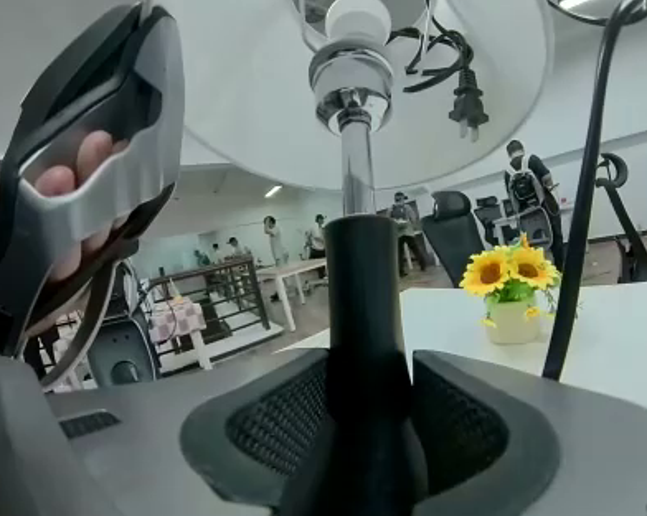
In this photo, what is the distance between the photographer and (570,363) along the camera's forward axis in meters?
0.245

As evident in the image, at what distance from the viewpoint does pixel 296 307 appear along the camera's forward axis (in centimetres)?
432.4

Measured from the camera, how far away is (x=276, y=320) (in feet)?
12.146

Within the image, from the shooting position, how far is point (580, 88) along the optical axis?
5.816 feet

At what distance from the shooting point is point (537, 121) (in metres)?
2.465

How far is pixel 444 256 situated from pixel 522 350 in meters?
0.940

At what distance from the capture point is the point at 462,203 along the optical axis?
132.0cm

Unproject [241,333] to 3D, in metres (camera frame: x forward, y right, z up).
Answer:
(3.240, -1.068, -0.986)

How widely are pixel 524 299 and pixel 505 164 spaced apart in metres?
4.108

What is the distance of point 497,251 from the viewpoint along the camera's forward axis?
361 millimetres

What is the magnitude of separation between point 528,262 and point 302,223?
5214 millimetres

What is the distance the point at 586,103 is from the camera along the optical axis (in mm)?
1778

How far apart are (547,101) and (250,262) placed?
15.441 ft

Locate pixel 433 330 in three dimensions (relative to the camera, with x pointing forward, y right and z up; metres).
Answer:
(0.522, 0.241, -0.169)

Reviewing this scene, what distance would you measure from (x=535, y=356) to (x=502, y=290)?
0.121 m

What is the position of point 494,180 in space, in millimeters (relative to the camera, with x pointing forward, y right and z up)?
(3390, 2801, 1257)

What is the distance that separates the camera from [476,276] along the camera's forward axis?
38.4 cm

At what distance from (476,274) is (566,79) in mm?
4111
